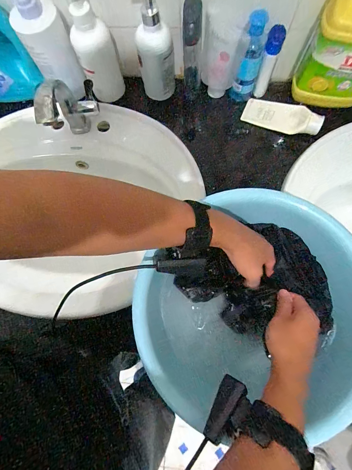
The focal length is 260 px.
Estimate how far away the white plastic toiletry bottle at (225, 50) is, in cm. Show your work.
Edges: (227, 5), (213, 98)
True span ≈ 17.8 cm
Span in the image = √((227 - 213)² + (98 - 5)²) = 94 px
Distance = focal length · true span / span in the image = 260 · 17.8 / 94 = 49.2 cm
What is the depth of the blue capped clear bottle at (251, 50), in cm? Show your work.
Edges: (261, 9), (238, 102)
True span ≈ 17.8 cm
Span in the image = √((261 - 238)² + (102 - 9)²) = 96 px
Distance = focal length · true span / span in the image = 260 · 17.8 / 96 = 48.2 cm
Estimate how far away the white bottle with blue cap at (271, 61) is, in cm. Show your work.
Edges: (281, 24), (254, 97)
True span ≈ 14.9 cm
Span in the image = √((281 - 254)² + (97 - 24)²) = 78 px
Distance = focal length · true span / span in the image = 260 · 14.9 / 78 = 49.7 cm
